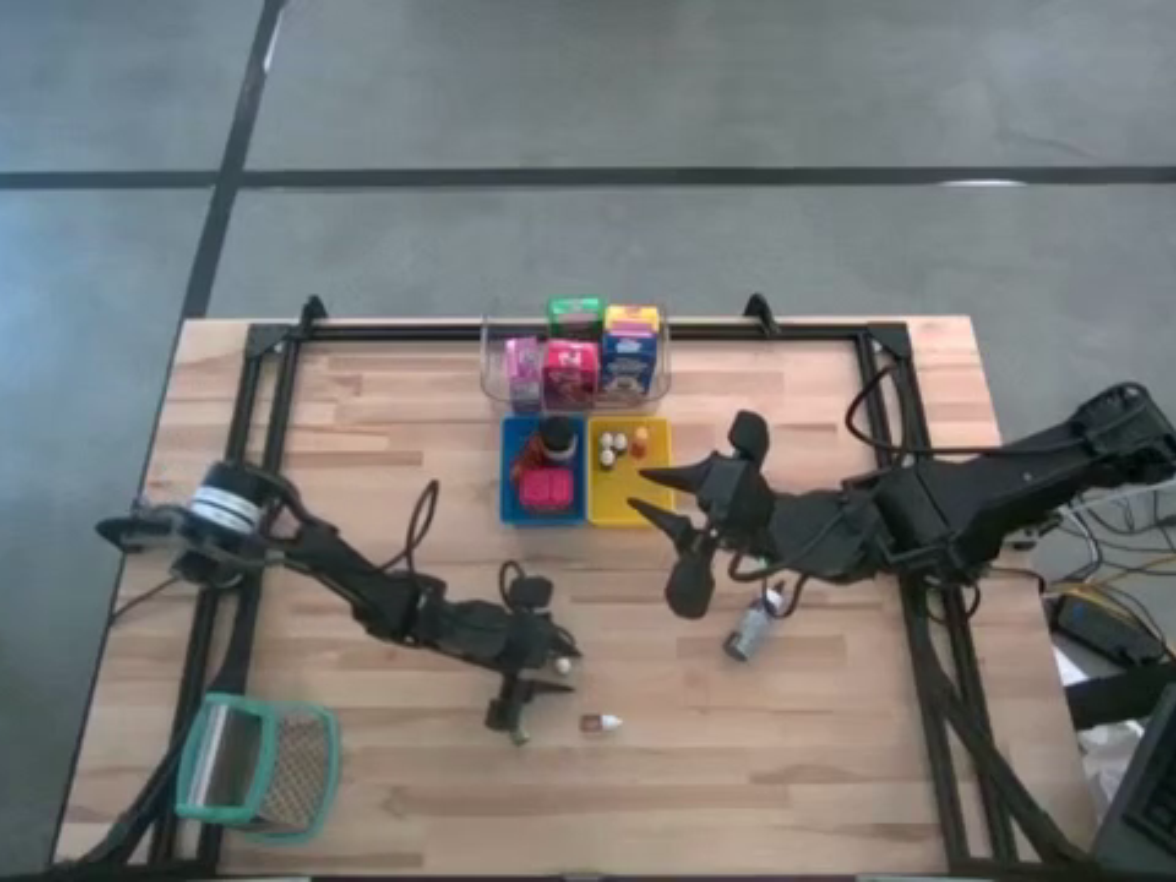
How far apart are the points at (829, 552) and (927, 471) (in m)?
0.135
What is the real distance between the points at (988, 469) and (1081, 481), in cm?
18.6
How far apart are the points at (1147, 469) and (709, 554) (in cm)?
37.6
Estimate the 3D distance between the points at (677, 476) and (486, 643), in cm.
28.5
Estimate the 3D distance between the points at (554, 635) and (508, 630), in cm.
8.7
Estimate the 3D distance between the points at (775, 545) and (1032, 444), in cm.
22.4
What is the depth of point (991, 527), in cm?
84.9
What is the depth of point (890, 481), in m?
0.628
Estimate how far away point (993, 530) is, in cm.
84.7
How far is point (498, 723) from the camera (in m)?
0.895
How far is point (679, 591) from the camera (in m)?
0.650
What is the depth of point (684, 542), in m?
0.684
